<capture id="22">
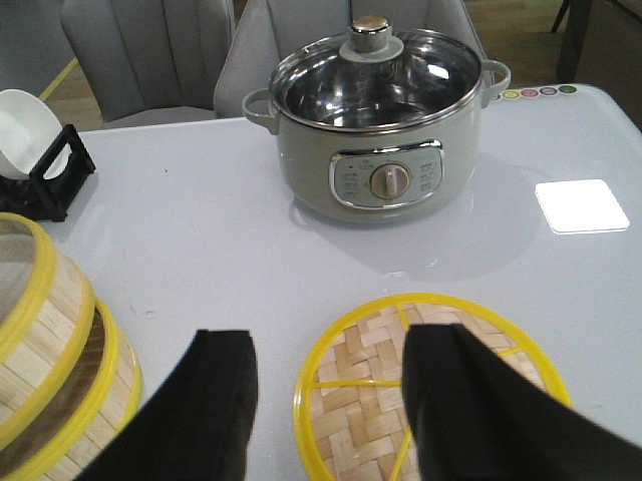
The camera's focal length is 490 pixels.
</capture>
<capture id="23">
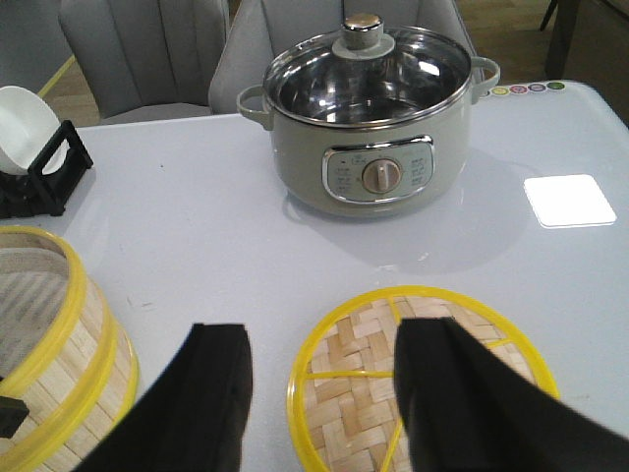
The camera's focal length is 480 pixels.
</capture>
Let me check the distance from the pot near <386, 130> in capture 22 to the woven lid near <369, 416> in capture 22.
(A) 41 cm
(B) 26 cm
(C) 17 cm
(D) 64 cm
(B) 26 cm
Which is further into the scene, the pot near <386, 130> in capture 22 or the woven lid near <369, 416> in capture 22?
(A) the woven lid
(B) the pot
(B) the pot
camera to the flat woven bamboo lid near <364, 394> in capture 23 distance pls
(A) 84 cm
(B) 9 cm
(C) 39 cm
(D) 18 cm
(C) 39 cm
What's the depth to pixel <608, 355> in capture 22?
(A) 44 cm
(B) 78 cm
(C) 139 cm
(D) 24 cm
(A) 44 cm
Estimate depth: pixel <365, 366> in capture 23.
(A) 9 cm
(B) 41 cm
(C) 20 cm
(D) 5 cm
(B) 41 cm
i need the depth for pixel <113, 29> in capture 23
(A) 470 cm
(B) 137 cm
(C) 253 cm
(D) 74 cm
(B) 137 cm
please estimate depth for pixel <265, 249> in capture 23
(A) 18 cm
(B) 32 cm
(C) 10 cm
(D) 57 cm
(D) 57 cm
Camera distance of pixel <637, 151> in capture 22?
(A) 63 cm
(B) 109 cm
(A) 63 cm
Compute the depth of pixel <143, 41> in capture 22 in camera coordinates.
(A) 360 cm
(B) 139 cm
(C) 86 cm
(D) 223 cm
(B) 139 cm
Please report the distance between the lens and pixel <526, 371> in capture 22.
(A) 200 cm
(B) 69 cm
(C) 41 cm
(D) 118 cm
(C) 41 cm
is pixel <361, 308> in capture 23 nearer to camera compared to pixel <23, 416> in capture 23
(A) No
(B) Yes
(A) No
